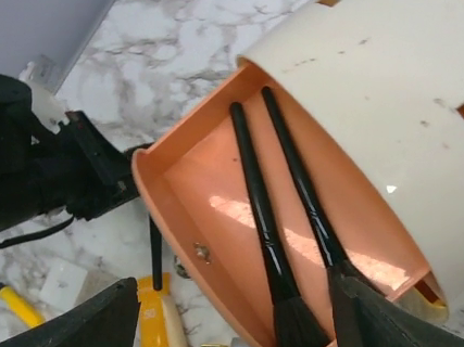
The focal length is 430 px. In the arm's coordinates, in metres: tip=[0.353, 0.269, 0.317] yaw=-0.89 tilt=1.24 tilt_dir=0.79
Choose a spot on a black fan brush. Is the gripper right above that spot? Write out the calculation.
Black fan brush: pixel (301, 337)
Going straight down, the gripper lands at: (304, 328)
Gap right in the image ≈ -0.002 m
Gap up in the image ≈ -0.005 m
Image right, in the arm's axes = (cos(yaw), sin(yaw)) = (cos(-0.89), sin(-0.89)) = (0.629, -0.777)
Image up, in the arm's axes = (-sin(yaw), cos(yaw)) = (0.777, 0.629)
Move = gap right × image right + gap up × image up = -0.002 × (0.629, -0.777) + (-0.005) × (0.777, 0.629) = (-0.005, -0.002) m
New position = tip + move = (0.353, 0.269) + (-0.005, -0.002) = (0.348, 0.267) m
Distance to move = √((-0.005)² + (-0.002)²) = 0.005 m
Lined up (within 0.02 m)? 0.005 < 0.02, so yes
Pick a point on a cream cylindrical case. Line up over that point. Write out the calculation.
Cream cylindrical case: pixel (449, 77)
Going straight down, the gripper lands at: (304, 328)
Gap right in the image ≈ 0.090 m
Gap up in the image ≈ 0.106 m
Image right, in the arm's axes = (cos(yaw), sin(yaw)) = (cos(-0.89), sin(-0.89)) = (0.629, -0.777)
Image up, in the arm's axes = (-sin(yaw), cos(yaw)) = (0.777, 0.629)
Move = gap right × image right + gap up × image up = 0.090 × (0.629, -0.777) + 0.106 × (0.777, 0.629) = (0.139, -0.003) m
New position = tip + move = (0.353, 0.269) + (0.139, -0.003) = (0.492, 0.266) m
Distance to move = √(0.139² + (-0.003)²) = 0.139 m
Lined up before moving (within 0.02 m)? 0.139 ≥ 0.02, so no
